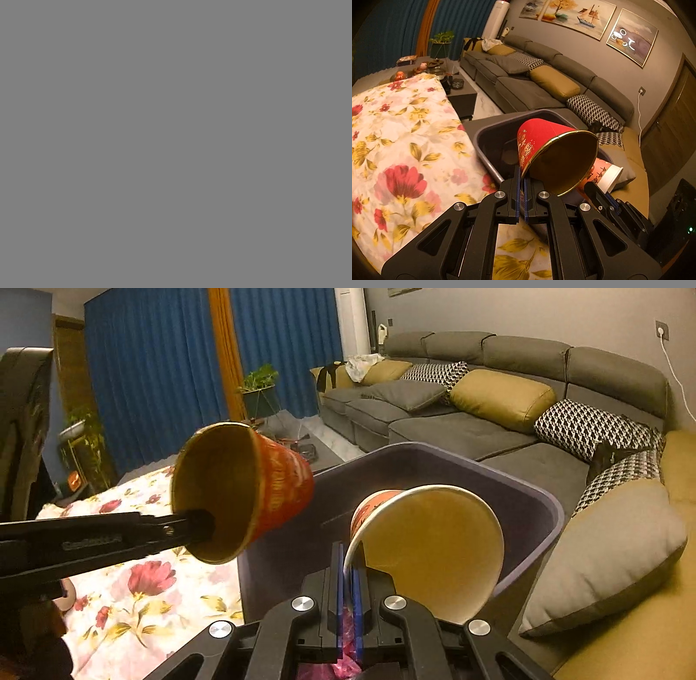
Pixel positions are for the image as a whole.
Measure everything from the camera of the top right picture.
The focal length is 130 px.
camera depth of the spot at pixel <475, 71> = 169.3 cm
the dark grey bin seen at <490, 133> ↔ the dark coffee table seen at <462, 90> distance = 76.2 cm
deeper object, the spot at pixel <432, 89> vs the dark coffee table seen at <462, 90> = the dark coffee table seen at <462, 90>
the spot at pixel <550, 69> ↔ the spot at pixel <586, 154> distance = 168.9 cm
the dark grey bin seen at <490, 133> z-depth = 23.9 cm
the spot at pixel <550, 69> rearward offset from the red paper cup seen at <541, 138> = 141.2 cm
